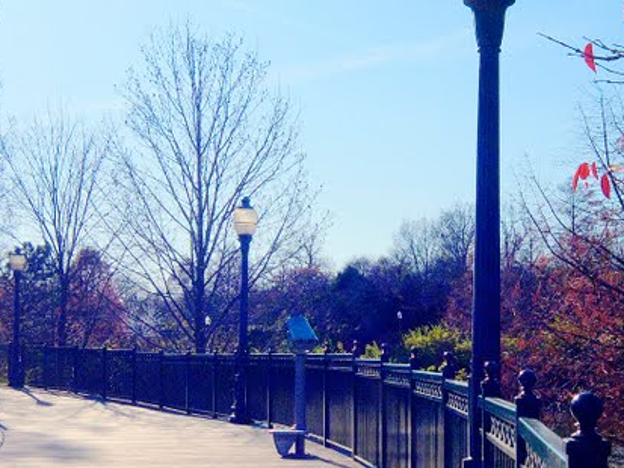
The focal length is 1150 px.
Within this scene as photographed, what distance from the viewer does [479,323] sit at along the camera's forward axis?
6.43 m

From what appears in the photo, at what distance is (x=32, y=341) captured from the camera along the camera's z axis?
5071cm

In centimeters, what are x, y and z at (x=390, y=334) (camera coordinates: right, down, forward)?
(309, 394, 4466)

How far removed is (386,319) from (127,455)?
30.4 metres

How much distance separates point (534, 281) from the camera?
14004 mm

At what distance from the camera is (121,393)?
102 feet

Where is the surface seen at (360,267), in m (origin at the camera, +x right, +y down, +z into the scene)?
(2.60, 1.84, 61.08)

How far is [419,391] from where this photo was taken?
963cm

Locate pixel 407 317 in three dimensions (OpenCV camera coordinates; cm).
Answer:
(371, 327, 4435)

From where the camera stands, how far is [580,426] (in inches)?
119

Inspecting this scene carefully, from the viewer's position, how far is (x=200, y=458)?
52.3 feet

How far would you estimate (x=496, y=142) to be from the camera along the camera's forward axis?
262 inches

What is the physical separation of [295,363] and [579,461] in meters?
14.9

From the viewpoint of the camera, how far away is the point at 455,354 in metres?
16.4

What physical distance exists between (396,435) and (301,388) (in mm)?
4570

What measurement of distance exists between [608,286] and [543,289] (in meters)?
5.67

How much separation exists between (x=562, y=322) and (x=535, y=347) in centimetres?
147
